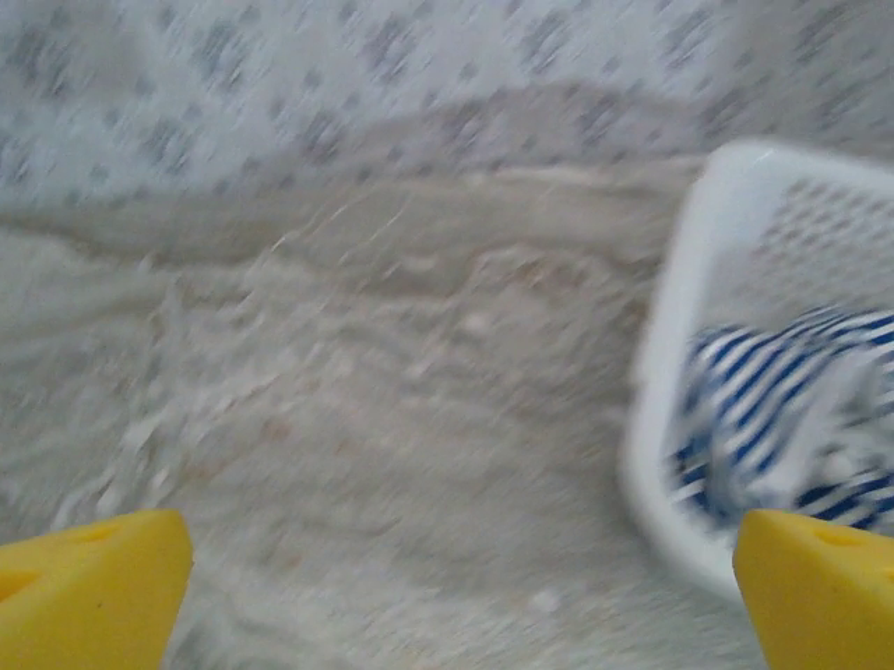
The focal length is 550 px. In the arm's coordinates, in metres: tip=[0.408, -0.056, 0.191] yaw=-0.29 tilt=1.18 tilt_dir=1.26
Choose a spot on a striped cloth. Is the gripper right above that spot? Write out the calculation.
Striped cloth: at (787, 422)
Going straight down, the gripper lands: below the picture
Error right in the picture ~ 0.144 m
Error up in the picture ~ 0.092 m
Picture right, in the arm's axes = (cos(yaw), sin(yaw)) = (cos(-0.29), sin(-0.29)) = (0.958, -0.286)
Picture up, in the arm's axes = (-sin(yaw), cos(yaw)) = (0.286, 0.958)
Move = error right * picture right + error up * picture up = 0.144 * (0.958, -0.286) + 0.092 * (0.286, 0.958) = (0.164, 0.047) m
New position = tip + move = (0.408, -0.056) + (0.164, 0.047) = (0.572, -0.009) m
Distance to move = sqrt(0.164**2 + 0.047**2) = 0.171 m
Lined up (within 0.02 m)? 0.171 >= 0.02, so no
